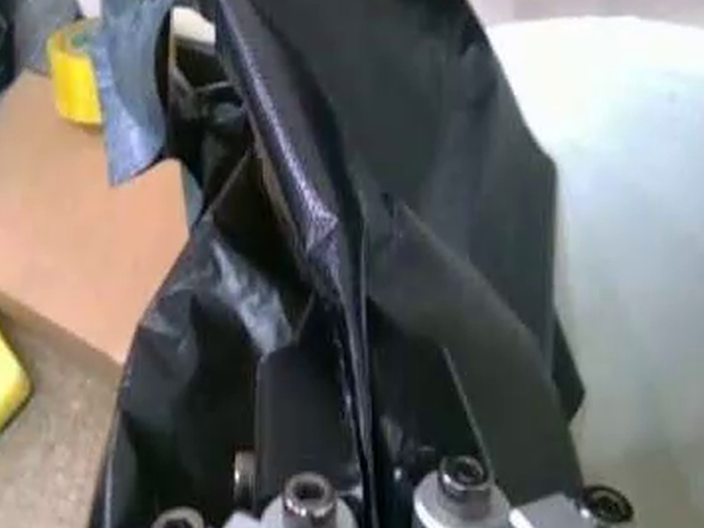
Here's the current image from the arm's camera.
What depth does the camera see the point at (x=341, y=418) at? (in centimetres)
10.6 centimeters

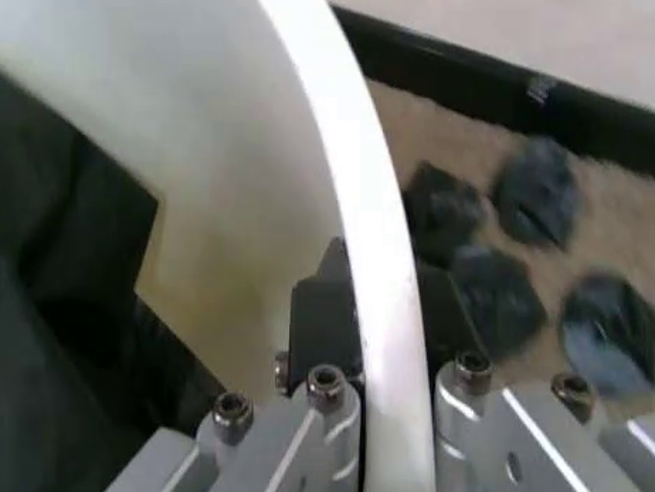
What depth does the camera see the point at (x=416, y=102) at? (in centimetres)
41.1 centimeters

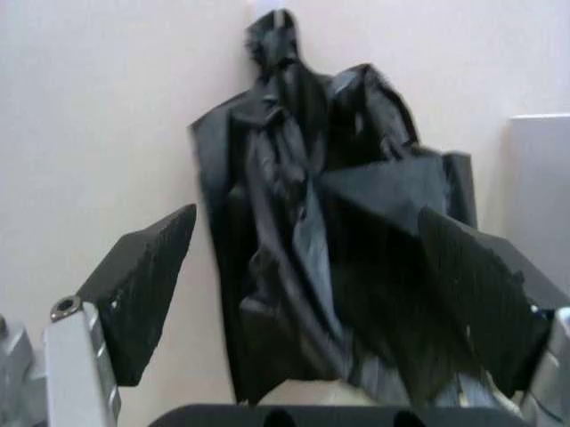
What depth does the camera see the point at (x=204, y=169) at? (in centimetres)
36.2 centimeters

